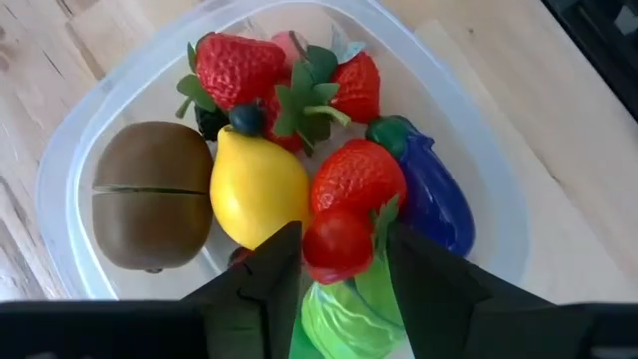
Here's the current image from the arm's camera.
### Someone faces the lens and wants the yellow lemon. Starting from the brown kiwi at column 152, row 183, which way should they reach, their right or left?
left

### If the yellow lemon slid steadily leftward across the picture while the brown kiwi stayed put, would their side-to-side gap shrink at first?
yes

